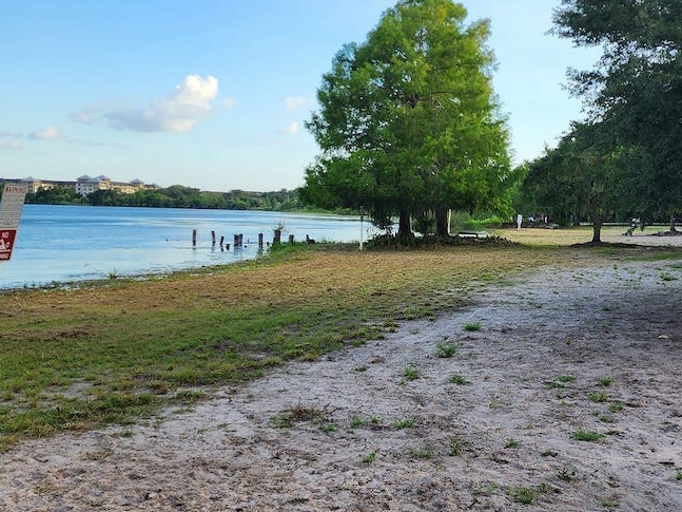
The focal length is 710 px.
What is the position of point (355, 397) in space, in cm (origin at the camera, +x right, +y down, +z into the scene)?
(16, 138, 700)

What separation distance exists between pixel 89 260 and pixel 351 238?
108 feet

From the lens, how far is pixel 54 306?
48.7ft

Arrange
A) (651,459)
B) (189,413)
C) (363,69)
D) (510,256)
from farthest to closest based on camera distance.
1. (363,69)
2. (510,256)
3. (189,413)
4. (651,459)

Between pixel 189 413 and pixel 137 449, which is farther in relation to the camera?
pixel 189 413

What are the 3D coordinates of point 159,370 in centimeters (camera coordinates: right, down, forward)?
(-201, 128, 838)

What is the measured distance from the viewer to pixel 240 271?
24146 mm

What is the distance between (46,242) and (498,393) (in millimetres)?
49494

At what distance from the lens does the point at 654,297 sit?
14132 mm

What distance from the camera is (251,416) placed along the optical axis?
21.1ft

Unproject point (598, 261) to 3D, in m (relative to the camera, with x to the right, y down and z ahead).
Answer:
(9.27, 0.19, 24.82)

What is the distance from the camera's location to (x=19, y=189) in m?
15.2

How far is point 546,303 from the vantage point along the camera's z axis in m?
13.5

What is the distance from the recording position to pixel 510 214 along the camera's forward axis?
43.3 metres

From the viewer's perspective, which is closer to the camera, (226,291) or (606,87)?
(606,87)

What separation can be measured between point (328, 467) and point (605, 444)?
2.12 m

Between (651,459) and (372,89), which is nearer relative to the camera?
(651,459)

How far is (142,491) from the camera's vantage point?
4.72 m

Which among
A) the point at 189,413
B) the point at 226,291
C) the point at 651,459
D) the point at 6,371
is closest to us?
the point at 651,459

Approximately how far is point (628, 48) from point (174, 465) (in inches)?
470

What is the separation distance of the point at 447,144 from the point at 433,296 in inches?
802

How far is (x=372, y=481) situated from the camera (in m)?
4.73

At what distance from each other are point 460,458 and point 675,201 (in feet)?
31.4
